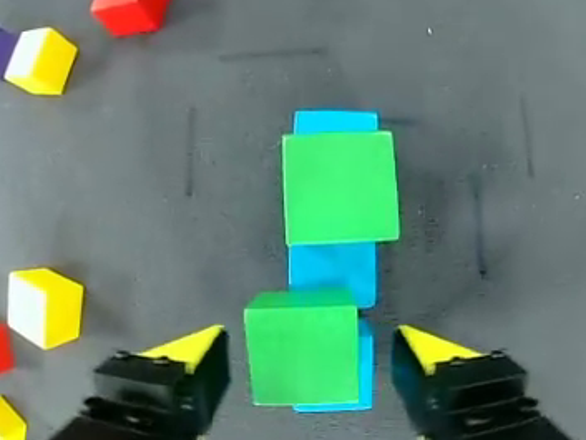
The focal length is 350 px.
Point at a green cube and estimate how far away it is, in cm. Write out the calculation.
Position in the image: (339, 176)
Endpoints: (285, 190), (396, 185)
Apparent size = sqrt((396 - 285)**2 + (190 - 185)**2) = 111 px
Real size ~ 2.9 cm
Distance = focal length * real size / apparent size = 350 * 2.9 / 111 = 9.1 cm
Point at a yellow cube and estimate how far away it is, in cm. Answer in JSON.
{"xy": [43, 301], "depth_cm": 11.6}
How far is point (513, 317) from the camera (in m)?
0.145
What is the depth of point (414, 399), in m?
0.087
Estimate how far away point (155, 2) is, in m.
0.146
